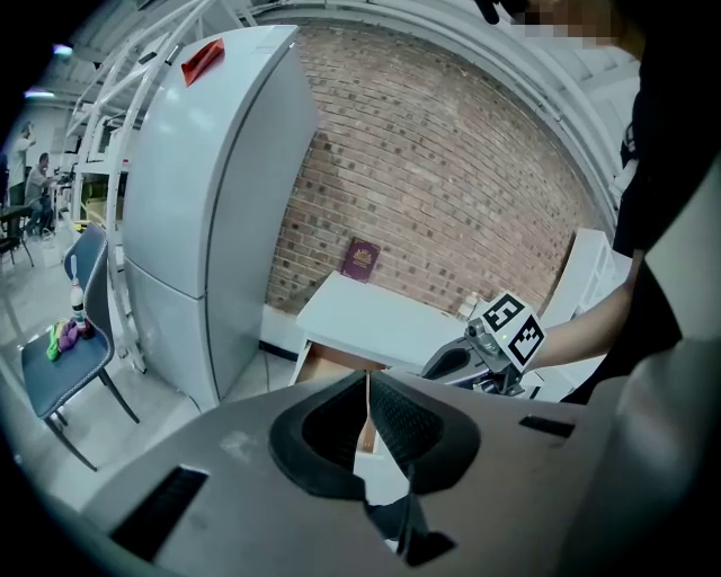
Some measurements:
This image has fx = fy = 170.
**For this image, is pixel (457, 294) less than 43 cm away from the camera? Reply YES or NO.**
NO

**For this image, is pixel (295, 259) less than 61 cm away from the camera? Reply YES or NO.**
NO

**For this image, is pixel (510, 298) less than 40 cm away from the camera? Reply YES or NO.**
YES

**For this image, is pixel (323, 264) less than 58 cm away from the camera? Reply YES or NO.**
NO

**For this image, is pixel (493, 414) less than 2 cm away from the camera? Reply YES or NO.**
NO

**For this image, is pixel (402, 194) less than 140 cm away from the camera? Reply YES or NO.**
YES

